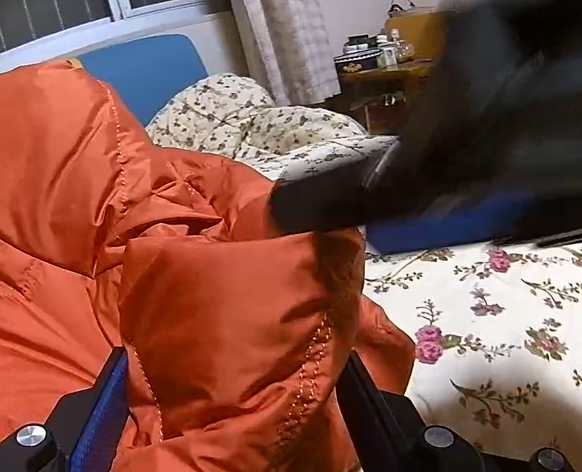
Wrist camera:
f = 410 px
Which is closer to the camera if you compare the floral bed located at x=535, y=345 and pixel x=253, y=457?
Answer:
pixel x=253, y=457
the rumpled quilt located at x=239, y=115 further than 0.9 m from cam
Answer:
yes
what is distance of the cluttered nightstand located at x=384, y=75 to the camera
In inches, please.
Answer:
approx. 62.2 in
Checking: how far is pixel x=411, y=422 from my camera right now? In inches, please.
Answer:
approx. 3.3 in
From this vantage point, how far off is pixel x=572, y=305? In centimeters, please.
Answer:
approx. 21.4 cm
